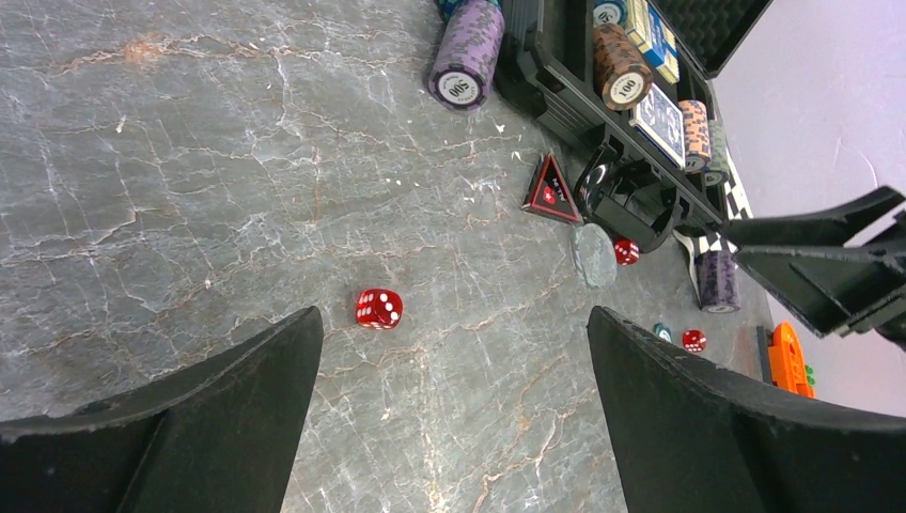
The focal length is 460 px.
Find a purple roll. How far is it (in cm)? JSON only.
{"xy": [461, 79], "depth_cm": 29.6}
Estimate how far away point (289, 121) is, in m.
0.237
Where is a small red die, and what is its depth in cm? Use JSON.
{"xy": [624, 246], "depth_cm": 42.8}
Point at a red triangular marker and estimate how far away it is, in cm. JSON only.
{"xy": [548, 198], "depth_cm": 36.6}
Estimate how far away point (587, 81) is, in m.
0.360
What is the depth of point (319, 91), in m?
0.254
